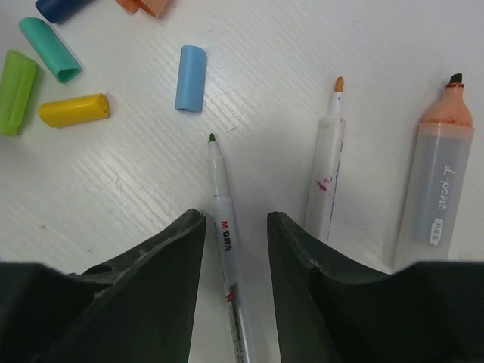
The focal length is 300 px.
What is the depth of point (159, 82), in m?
0.151
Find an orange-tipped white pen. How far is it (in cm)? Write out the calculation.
Position in the image: (326, 166)
Opposite edges: (314, 156), (340, 160)
Apparent size = sqrt((340 - 314)^2 + (160 - 156)^2) = 26 px
True size: about 1.3 cm
Distance = focal length * true size / apparent size = 300 * 1.3 / 26 = 15.0 cm
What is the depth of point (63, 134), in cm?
15.4
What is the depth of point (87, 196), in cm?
15.8
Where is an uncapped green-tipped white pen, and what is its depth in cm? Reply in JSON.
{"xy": [225, 204], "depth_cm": 15.2}
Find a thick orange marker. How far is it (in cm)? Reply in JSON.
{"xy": [443, 181], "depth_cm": 14.0}
